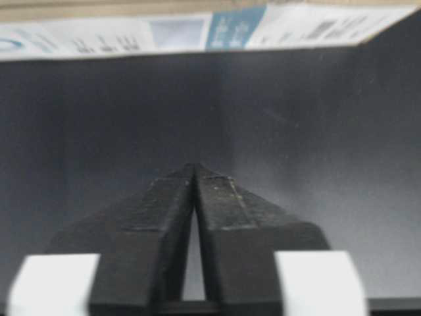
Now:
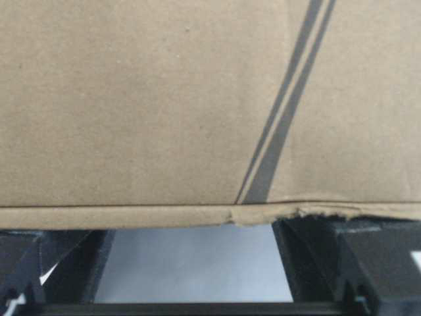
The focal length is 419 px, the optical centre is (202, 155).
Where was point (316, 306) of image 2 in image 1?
on the gripper
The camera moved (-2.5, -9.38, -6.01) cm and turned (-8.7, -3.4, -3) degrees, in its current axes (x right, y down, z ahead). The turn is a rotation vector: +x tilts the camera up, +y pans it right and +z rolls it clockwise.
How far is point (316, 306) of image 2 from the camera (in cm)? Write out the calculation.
In image 1: it moves with the camera, so can't triangulate
Estimated depth ≈ 8.3 cm
